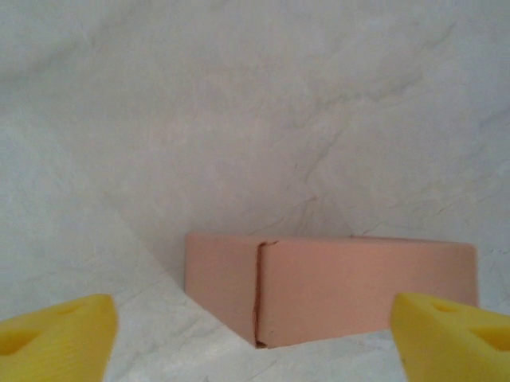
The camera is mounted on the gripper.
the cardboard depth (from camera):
0.12 metres
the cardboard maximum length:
0.18 metres
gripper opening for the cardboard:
0.04 metres
